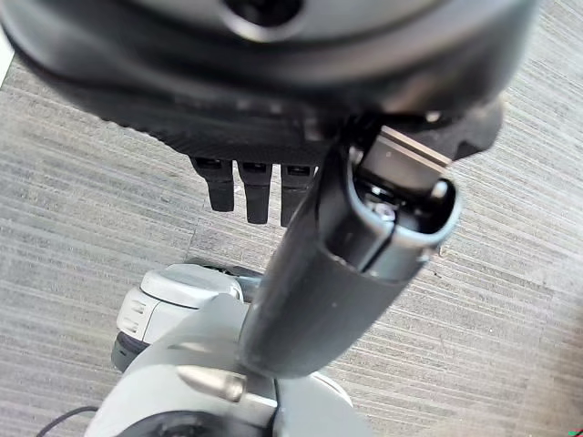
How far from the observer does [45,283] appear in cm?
58.2

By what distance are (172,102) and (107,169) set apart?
26.95 inches

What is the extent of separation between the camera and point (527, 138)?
76.7 cm

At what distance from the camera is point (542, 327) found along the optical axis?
777mm

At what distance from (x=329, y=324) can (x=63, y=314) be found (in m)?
0.749

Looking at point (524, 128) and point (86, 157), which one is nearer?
point (86, 157)

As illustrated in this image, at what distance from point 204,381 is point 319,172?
0.091 meters

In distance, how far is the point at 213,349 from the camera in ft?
0.401

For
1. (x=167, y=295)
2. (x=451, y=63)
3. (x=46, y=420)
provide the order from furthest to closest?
(x=46, y=420), (x=167, y=295), (x=451, y=63)

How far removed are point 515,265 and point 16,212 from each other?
1.201m

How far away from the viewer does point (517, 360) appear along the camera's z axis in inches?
30.03

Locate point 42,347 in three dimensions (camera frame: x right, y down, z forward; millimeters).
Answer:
(-555, 250, 582)

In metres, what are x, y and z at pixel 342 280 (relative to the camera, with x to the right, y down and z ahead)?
(0.009, 0.012, 0.062)

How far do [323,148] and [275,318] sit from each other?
47 mm

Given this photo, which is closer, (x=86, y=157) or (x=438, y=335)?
(x=86, y=157)

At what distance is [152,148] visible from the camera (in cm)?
61.1

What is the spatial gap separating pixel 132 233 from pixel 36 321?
10.52 inches

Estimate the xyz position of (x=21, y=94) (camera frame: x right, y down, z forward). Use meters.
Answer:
(-0.589, -0.282, 0.566)

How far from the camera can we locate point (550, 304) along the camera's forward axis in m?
0.782

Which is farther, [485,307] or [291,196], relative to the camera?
[485,307]

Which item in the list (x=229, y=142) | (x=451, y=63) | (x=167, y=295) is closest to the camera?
(x=451, y=63)

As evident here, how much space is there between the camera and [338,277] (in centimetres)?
6.2

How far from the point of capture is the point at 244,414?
0.326 feet
